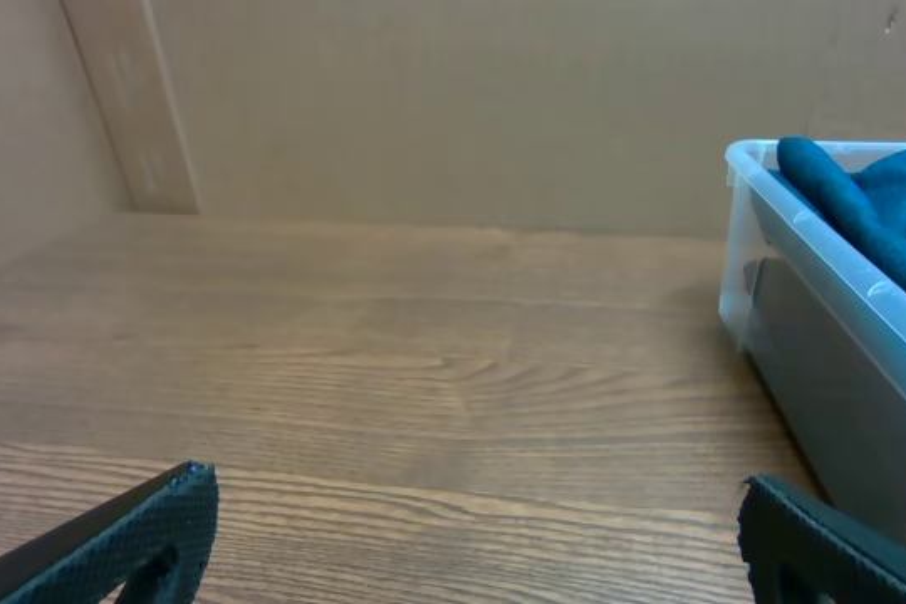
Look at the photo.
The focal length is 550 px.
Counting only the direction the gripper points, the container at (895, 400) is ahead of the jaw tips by 10.9 cm.
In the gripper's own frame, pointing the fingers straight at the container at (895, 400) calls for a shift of 17.1 cm to the right and 6.0 cm down.
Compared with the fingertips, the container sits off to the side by 17.1 cm to the right.
